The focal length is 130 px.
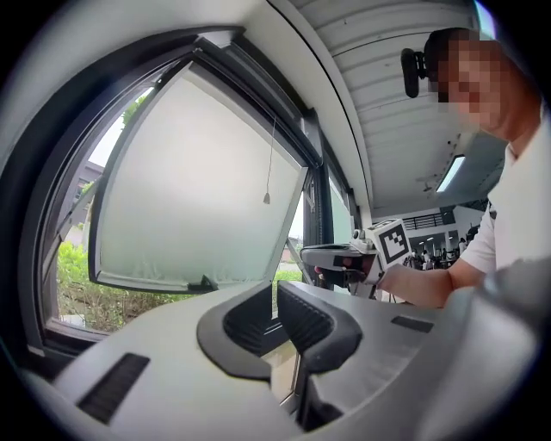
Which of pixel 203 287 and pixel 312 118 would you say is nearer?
pixel 203 287

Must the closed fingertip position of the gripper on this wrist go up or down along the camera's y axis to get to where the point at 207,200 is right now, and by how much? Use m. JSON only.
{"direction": "up", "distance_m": 0.123}

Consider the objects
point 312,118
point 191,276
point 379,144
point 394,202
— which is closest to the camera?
point 191,276

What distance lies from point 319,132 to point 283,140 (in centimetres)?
52.7

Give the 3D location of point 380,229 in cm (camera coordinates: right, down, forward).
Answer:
(16.6, 1.7, 17.1)

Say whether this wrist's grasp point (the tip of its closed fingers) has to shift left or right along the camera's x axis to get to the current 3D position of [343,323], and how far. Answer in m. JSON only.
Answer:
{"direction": "right", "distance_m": 0.024}

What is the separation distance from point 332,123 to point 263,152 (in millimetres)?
1126

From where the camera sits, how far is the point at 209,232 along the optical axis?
470 mm

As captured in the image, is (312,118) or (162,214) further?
(312,118)

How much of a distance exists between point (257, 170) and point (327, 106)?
3.636 ft

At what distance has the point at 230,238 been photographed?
53.8 centimetres

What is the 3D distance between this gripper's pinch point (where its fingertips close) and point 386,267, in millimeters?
176

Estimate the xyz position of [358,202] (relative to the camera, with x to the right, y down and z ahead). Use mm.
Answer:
(2089, -403, 2884)

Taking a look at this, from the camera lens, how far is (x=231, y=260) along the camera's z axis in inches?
21.86

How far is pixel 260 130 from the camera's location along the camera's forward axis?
0.531m

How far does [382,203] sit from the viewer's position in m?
3.292

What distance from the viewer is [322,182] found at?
72.5 centimetres

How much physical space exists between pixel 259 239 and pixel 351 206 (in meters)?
2.218

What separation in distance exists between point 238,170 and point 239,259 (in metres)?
0.400

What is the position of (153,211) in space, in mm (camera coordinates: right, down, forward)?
(-379, -24, 323)

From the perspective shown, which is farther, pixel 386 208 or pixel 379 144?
pixel 386 208

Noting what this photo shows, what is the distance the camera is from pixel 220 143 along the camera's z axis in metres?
0.435

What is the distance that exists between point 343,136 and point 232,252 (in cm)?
165.9

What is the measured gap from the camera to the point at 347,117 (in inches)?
43.66

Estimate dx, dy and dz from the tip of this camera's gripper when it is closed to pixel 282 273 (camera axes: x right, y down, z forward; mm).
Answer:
(42, 261, 605)

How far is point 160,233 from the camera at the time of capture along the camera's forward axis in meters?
0.346

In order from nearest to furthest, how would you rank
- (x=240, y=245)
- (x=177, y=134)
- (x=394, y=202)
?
(x=177, y=134), (x=240, y=245), (x=394, y=202)
